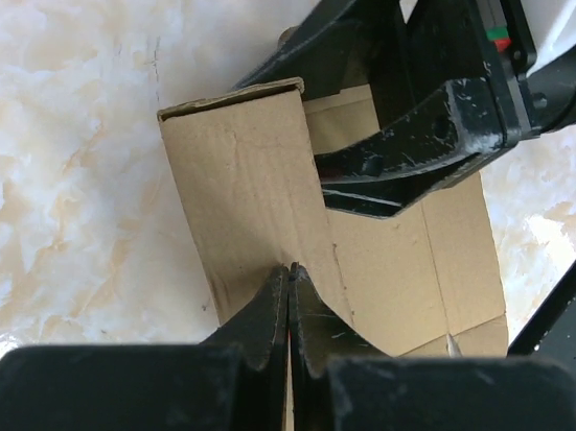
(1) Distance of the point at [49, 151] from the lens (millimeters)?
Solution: In camera coordinates, the point at [49, 151] has a depth of 202 mm.
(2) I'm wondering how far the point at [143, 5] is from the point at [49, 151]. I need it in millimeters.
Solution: The straight-line distance between the point at [49, 151] and the point at [143, 5] is 90 mm.
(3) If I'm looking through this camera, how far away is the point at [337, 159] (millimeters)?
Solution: In this image, the depth of the point at [337, 159] is roughly 165 mm.
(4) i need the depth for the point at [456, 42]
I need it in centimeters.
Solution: The point at [456, 42] lies at roughly 13.3 cm from the camera.
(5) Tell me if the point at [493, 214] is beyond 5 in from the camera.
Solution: Yes.
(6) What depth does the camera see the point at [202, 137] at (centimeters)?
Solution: The depth of the point at [202, 137] is 14.0 cm.
